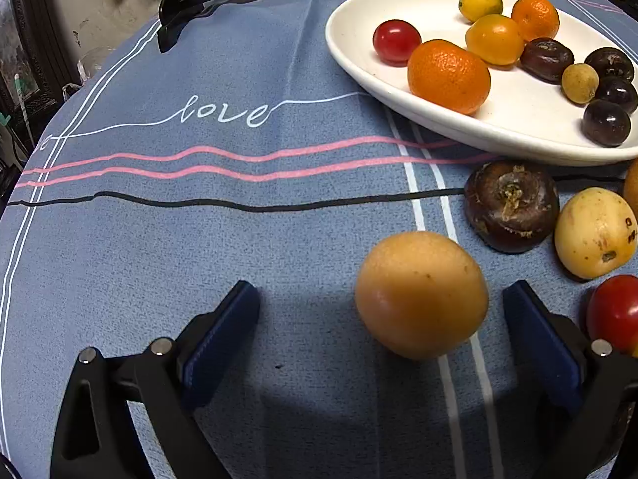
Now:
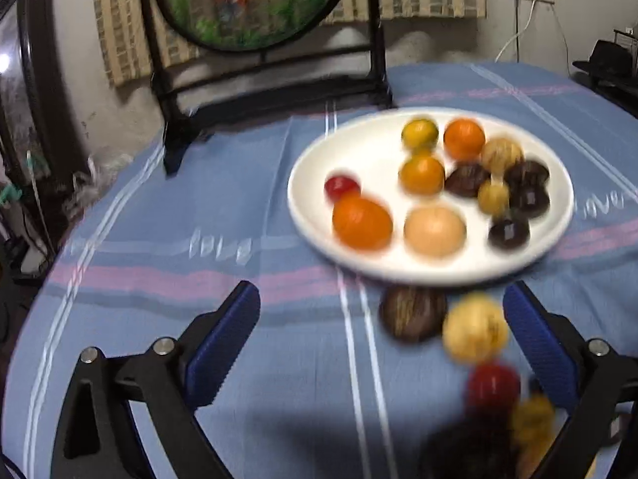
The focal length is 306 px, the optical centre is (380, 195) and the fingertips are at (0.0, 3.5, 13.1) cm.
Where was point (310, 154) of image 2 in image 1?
[352, 4]
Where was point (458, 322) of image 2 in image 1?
[584, 215]
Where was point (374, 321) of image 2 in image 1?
[454, 210]
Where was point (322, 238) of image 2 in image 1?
[387, 83]
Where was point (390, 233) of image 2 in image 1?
[488, 87]
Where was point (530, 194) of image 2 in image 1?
[619, 86]
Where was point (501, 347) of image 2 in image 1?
[630, 256]
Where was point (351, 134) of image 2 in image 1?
out of view
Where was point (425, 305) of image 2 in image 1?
[538, 190]
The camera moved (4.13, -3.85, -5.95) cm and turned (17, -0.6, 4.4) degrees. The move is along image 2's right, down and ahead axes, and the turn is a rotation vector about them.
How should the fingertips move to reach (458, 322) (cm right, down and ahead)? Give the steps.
Match in image 1: (584, 215)
Lens distortion: too large to triangulate
Depth ~ 15.1 cm
Right of the camera ~ 4.2 cm
Down from the camera ~ 6.8 cm
From the fingertips = (right, down, depth) - fingertips = (4.2, 6.8, 15.1) - (0.0, 3.5, 13.1) = (4.2, 3.3, 2.0) cm
Between the fingers? no
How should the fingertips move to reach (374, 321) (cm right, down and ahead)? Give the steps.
Match in image 1: (454, 210)
Lens distortion: small
Corrected for the turn = (454, 210) rotated by (-17, 0.6, -4.4) degrees = (467, 299)
Parallax in x = 467 - 374 = 93 px
Pixels from centre = 467 - 380 = 87 px
Depth = (focal length * move right - pixels from centre * move ahead) / parallax = (306 * 4.13 - 87 * (-5.95)) / 93 = (1263.78 - (-517.65)) / 93 = 1781.43 / 93 = 19.2 cm
Right of the camera ~ -0.4 cm
Down from the camera ~ 8.3 cm
From the fingertips = (right, down, depth) - fingertips = (-0.4, 8.3, 19.2) - (0.0, 3.5, 13.1) = (-0.4, 4.8, 6.1) cm
Between the fingers? no
